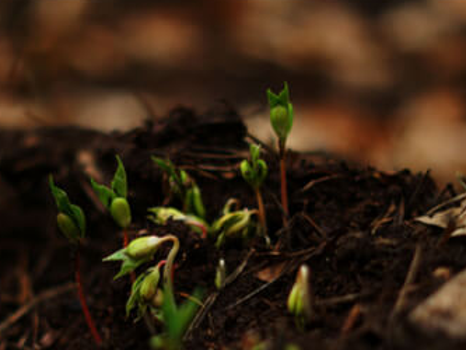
- how long the reddish stem at (x=83, y=303) is? Answer in m.
- 0.025 m
- How far off is the reddish stem at (x=83, y=303) from whoever took this picture? Answer in m.
- 0.242 m
